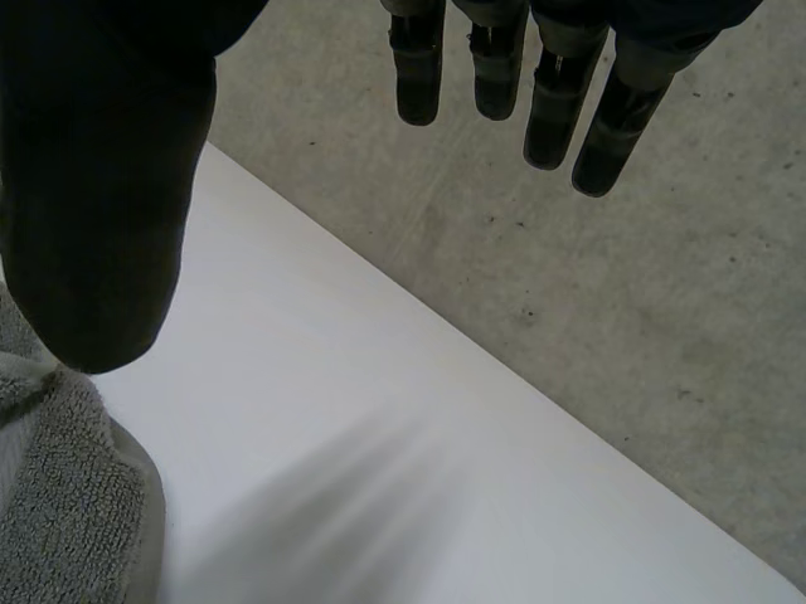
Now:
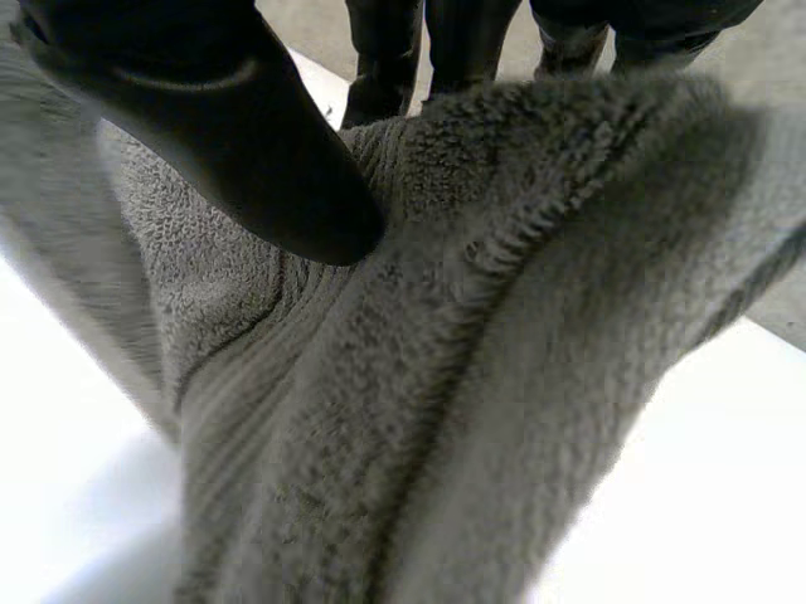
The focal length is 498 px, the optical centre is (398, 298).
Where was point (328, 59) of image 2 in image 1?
[244, 158]
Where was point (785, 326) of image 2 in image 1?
[622, 440]
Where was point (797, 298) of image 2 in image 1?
[631, 417]
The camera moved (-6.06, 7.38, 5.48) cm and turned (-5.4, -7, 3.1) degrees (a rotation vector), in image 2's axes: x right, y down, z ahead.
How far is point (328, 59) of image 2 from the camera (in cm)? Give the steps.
In image 1: (244, 158)
Lens distortion: small
Corrected for the turn = (244, 158) rotated by (5.4, 7, -3.1) degrees = (296, 118)
Parallax in y = 118 - 59 = 59 px
Pixels from centre = 118 - 298 = -180 px
Depth = (focal length * move down - pixels from centre * move ahead) / parallax = (498 * 7.38 - (-180) * 5.48) / 59 = (3675.24 - (-986.4)) / 59 = 4661.64 / 59 = 79.0 cm
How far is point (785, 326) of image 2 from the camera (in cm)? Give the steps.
In image 1: (622, 440)
Lens distortion: small
Corrected for the turn = (622, 440) rotated by (5.4, 7, -3.1) degrees = (700, 384)
Parallax in x = 700 - 785 = -85 px
Pixels from centre = 700 - 398 = 302 px
Depth = (focal length * move right - pixels from centre * move ahead) / parallax = (498 * (-6.06) - 302 * 5.48) / (-85) = (-3017.88 - 1654.96) / (-85) = -4672.84 / (-85) = 55.0 cm
